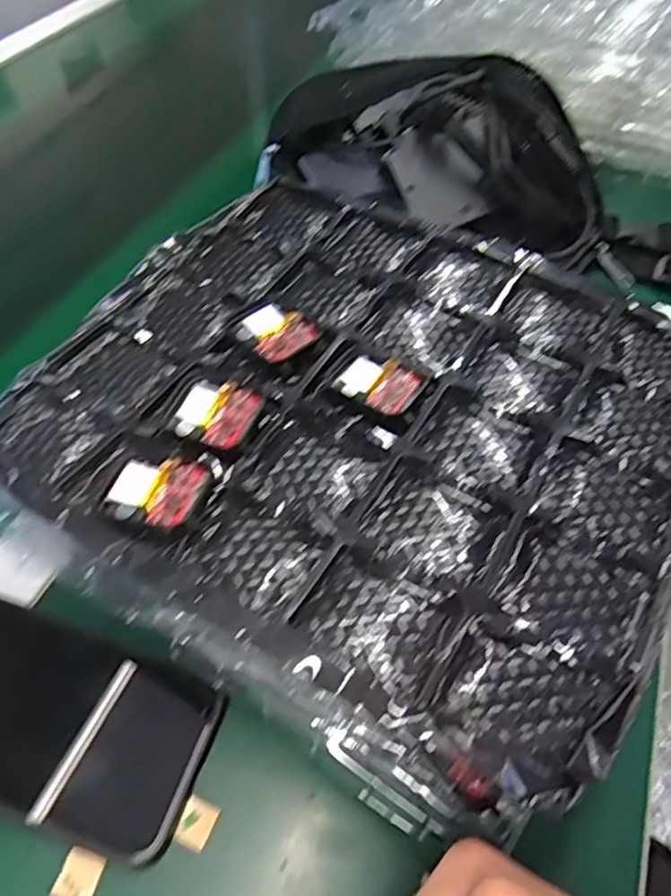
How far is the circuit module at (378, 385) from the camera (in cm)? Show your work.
Endpoints: (345, 368), (413, 402)
True size ≈ 3.6 cm
Size in pixels = √((413 − 345)² + (402 − 368)²) = 76 px
Focal length ≈ 650 px
Distance = focal length × true size ÷ size in pixels = 650 × 3.6 ÷ 76 = 30.8 cm
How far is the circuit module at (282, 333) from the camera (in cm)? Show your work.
Endpoints: (253, 311), (299, 352)
True size ≈ 3.1 cm
Size in pixels = √((299 − 253)² + (352 − 311)²) = 62 px
Distance = focal length × true size ÷ size in pixels = 650 × 3.1 ÷ 62 = 32.5 cm
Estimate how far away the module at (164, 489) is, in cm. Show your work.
Endpoints: (106, 494), (205, 493)
True size ≈ 4.1 cm
Size in pixels = √((205 − 106)² + (494 − 493)²) = 99 px
Distance = focal length × true size ÷ size in pixels = 650 × 4.1 ÷ 99 = 26.9 cm
